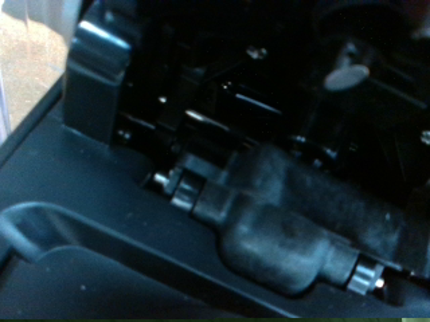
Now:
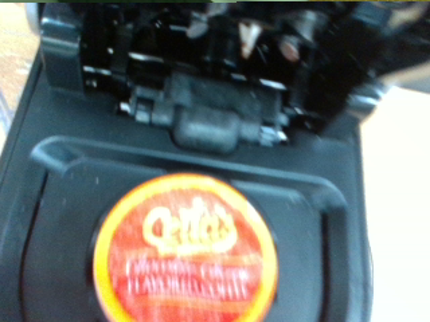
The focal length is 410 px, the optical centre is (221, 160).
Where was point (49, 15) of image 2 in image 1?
[93, 17]
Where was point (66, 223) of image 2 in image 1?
out of view
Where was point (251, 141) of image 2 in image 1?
[336, 281]
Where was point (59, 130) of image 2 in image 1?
[52, 192]
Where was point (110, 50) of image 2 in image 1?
[162, 99]
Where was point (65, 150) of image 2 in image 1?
[49, 227]
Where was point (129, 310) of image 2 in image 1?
out of view
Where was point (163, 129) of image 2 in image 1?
[208, 228]
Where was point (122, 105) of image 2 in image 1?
[158, 176]
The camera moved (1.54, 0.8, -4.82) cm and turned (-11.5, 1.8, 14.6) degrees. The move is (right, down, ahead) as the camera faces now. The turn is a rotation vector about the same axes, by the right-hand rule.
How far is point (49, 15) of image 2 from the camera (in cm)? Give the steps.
In image 1: (93, 17)
Lens distortion: small
Corrected for the turn = (93, 17) rotated by (11.5, -1.8, -14.6) degrees = (20, -41)
Disparity in y = -41 - 15 = -56 px
Pixels from centre = -41 - 160 = -201 px
Depth = (focal length × move down - pixels from centre × move ahead) / disparity = (410 × 0.8 - (-201) × (-4.82)) / (-56) = (328 - 968.82) / (-56) = -640.82 / (-56) = 11.4 cm
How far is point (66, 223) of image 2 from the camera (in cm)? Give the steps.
In image 1: out of view, so can't triangulate
Estimated depth ≈ 12.7 cm
